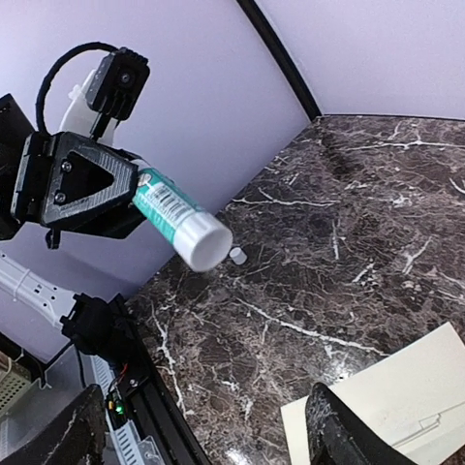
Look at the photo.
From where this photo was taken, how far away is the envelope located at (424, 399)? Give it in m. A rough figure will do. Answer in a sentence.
The photo places the envelope located at (424, 399) at a depth of 0.25 m.
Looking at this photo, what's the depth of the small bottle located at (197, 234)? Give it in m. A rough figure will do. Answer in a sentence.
The photo places the small bottle located at (197, 234) at a depth of 0.14 m.
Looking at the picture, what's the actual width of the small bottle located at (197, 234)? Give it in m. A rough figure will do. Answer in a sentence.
The span of the small bottle located at (197, 234) from edge to edge is 0.02 m.
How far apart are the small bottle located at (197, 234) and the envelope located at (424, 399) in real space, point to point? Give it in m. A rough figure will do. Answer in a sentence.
A string stretched from the small bottle located at (197, 234) to the envelope located at (424, 399) would measure 0.30 m.
